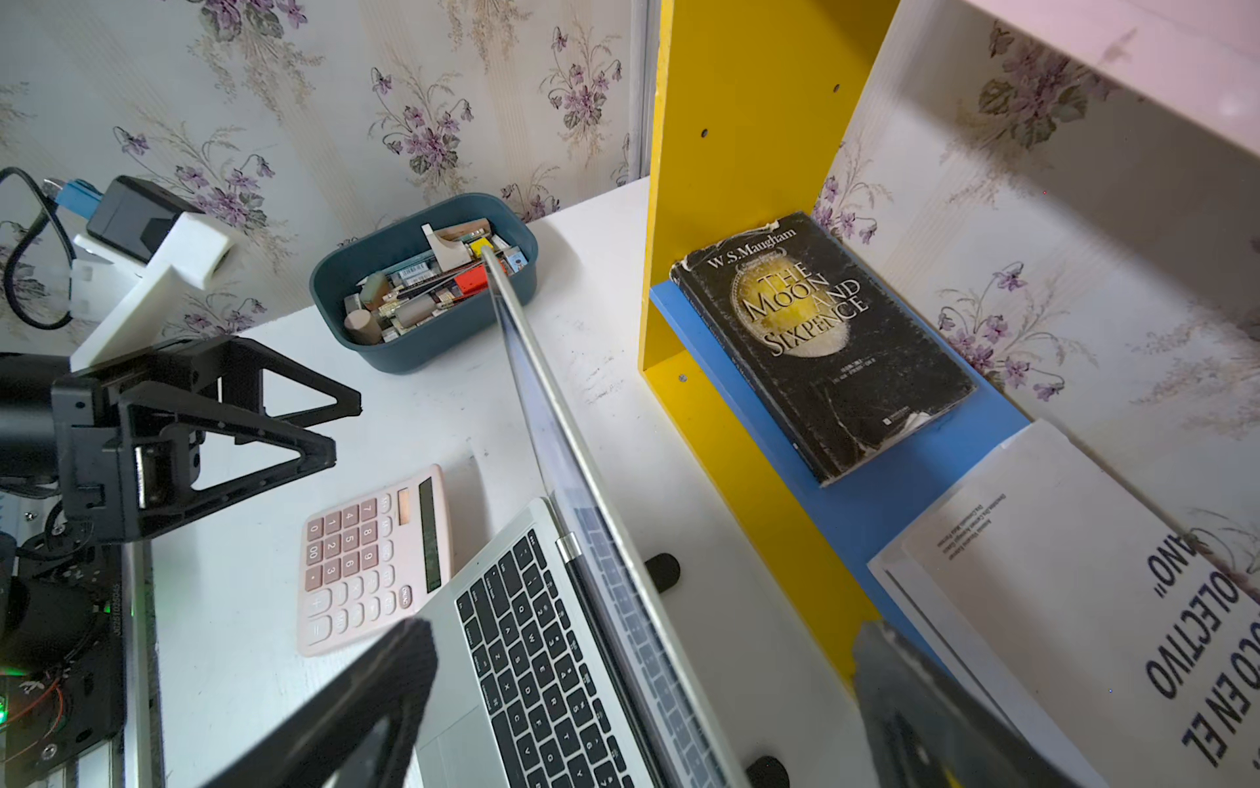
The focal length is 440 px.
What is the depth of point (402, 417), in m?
0.497
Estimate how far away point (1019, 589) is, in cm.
25.1
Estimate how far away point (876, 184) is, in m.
0.446
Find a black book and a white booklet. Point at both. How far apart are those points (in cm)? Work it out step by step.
Black book: pixel (846, 368), depth ≈ 35.1 cm
White booklet: pixel (1091, 628), depth ≈ 24.4 cm
Gap in the image plane ≈ 16.3 cm
Depth gap = 35.1 - 24.4 = 10.7 cm
Total distance = sqrt(gap in the image plane^2 + depth gap^2) = sqrt(16.3^2 + 10.7^2) = 19.5 cm
